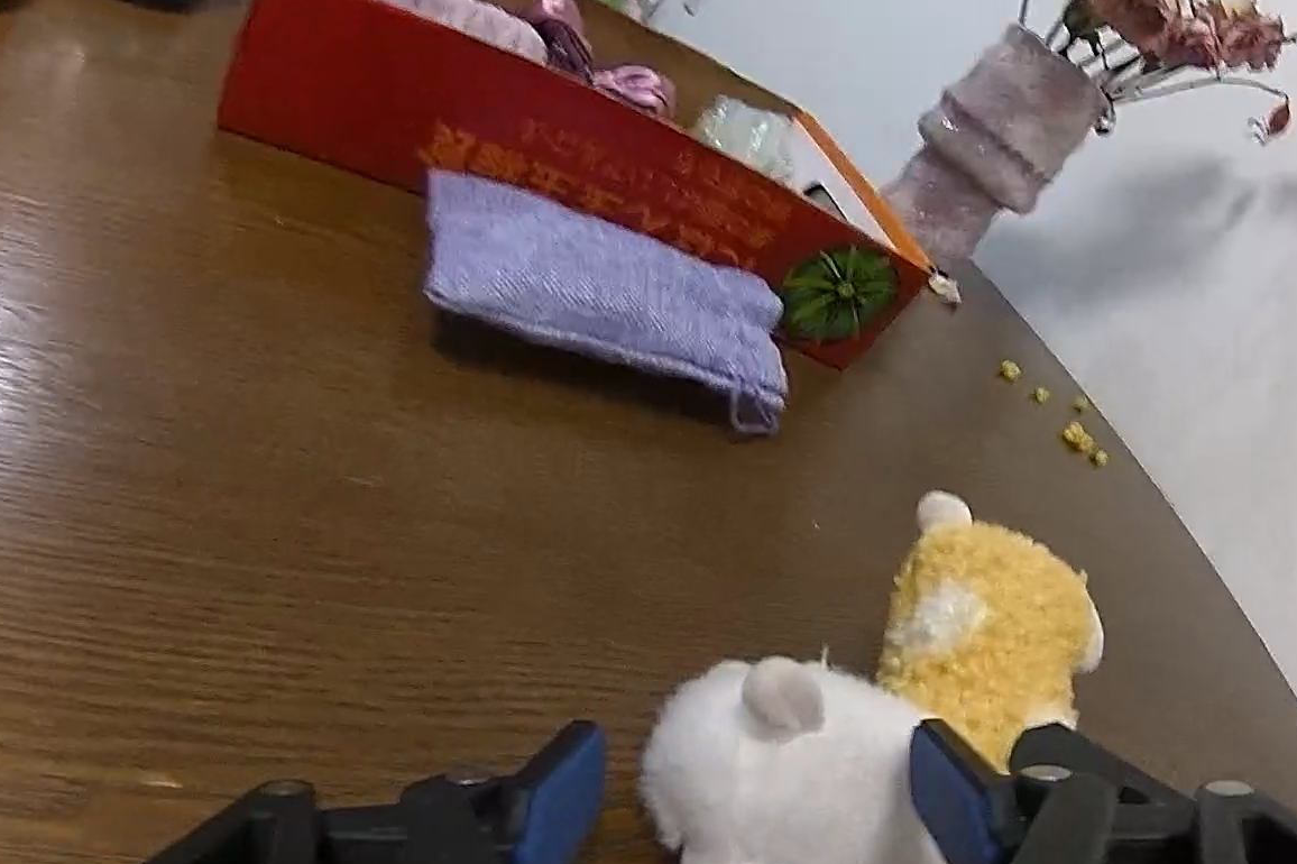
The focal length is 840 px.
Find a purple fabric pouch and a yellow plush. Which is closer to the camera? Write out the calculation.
Purple fabric pouch: at (599, 290), depth ≈ 25.7 cm
Yellow plush: at (981, 637), depth ≈ 19.7 cm
Comparison: 19.7 < 25.7
Closer to the camera: yellow plush
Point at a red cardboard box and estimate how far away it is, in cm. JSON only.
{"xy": [543, 132], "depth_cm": 28.2}
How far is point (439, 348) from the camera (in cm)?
24.0
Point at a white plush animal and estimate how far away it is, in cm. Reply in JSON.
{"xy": [812, 806], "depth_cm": 15.2}
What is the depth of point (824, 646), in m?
0.259
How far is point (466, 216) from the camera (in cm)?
24.9
